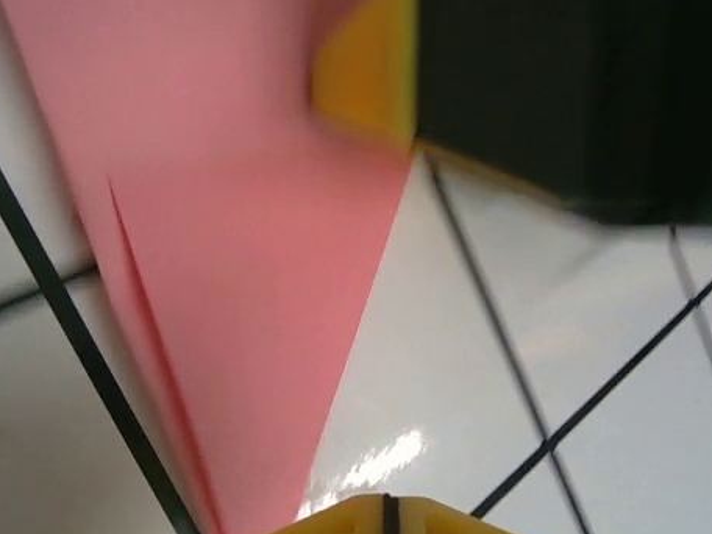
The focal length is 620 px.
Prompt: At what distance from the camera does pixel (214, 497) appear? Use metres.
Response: 0.129

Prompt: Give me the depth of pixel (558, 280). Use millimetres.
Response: 196

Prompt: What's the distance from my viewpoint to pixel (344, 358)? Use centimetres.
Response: 15.1

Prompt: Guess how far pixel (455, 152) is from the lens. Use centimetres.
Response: 11.8

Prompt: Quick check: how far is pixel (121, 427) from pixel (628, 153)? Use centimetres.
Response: 11.1

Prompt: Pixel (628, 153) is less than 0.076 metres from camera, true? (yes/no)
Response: no

